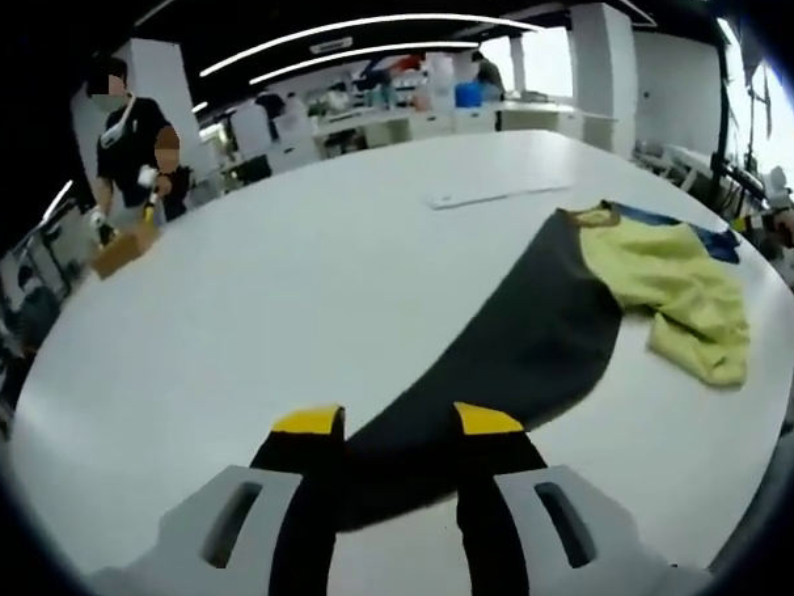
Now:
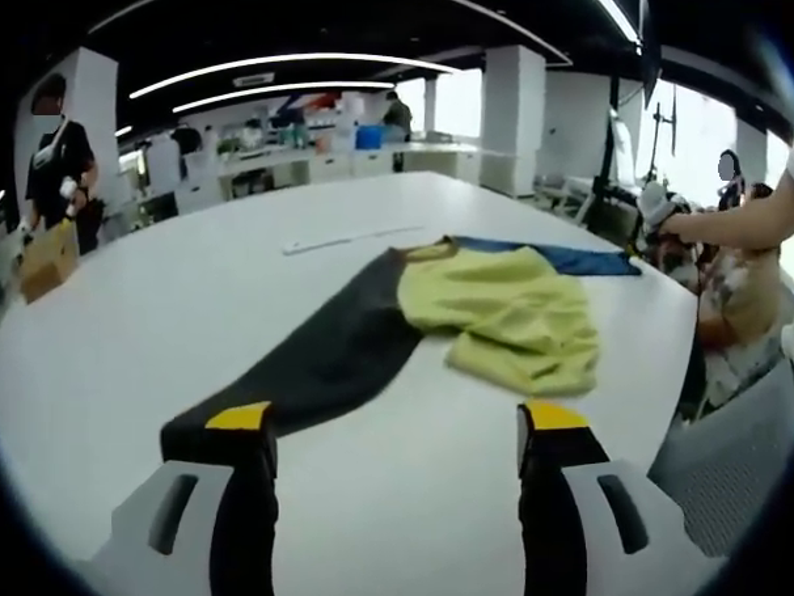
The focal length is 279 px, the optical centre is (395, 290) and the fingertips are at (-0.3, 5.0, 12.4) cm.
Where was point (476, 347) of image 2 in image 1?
[670, 331]
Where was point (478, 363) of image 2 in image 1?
[675, 349]
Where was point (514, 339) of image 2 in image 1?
[698, 325]
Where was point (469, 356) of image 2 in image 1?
[668, 340]
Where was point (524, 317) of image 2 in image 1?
[701, 302]
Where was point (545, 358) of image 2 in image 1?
[718, 347]
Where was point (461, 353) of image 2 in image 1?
[662, 336]
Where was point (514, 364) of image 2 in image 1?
[699, 352]
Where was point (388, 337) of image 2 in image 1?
[593, 313]
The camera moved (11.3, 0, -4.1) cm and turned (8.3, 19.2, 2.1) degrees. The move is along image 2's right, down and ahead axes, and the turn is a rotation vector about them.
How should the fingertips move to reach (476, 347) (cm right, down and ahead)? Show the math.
In image 1: (670, 331)
Lens distortion: too large to triangulate
Estimated depth ≈ 27.0 cm
Right of the camera ≈ 8.1 cm
Down from the camera ≈ 5.8 cm
Offset = (right, down, depth) - fingertips = (8.1, 5.8, 27.0) - (-0.3, 5.0, 12.4) = (8.4, 0.8, 14.6) cm
Between the fingers? no
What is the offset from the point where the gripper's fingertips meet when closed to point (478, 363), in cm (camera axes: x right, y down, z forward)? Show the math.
In image 1: (675, 349)
Lens distortion: too large to triangulate
Estimated depth ≈ 25.5 cm
Right of the camera ≈ 8.0 cm
Down from the camera ≈ 7.1 cm
Offset = (right, down, depth) - fingertips = (8.0, 7.1, 25.5) - (-0.3, 5.0, 12.4) = (8.3, 2.1, 13.1) cm
Between the fingers? no
